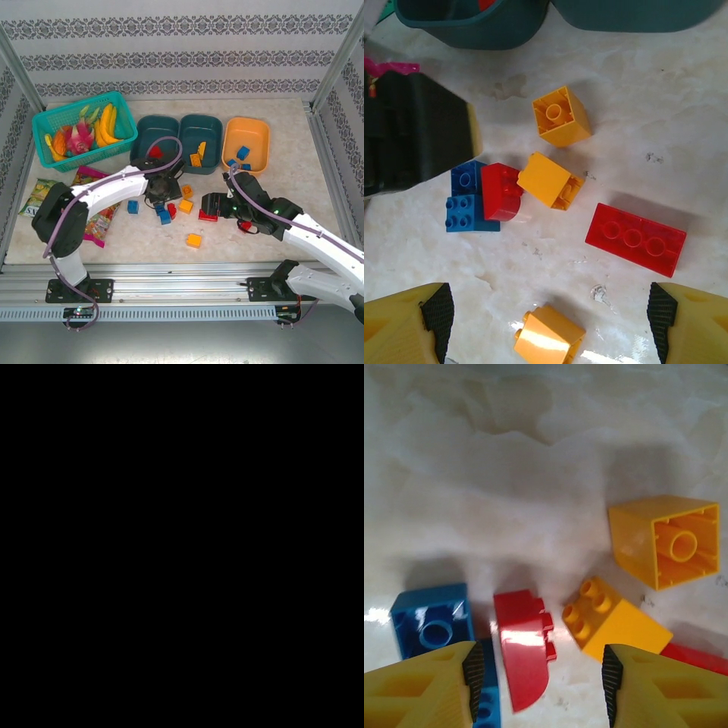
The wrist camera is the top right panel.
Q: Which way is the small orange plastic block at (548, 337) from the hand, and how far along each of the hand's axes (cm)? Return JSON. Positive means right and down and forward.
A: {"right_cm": -0.1, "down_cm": 12.0, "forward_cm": 7.6}
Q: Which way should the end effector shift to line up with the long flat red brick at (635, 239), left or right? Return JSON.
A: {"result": "right"}
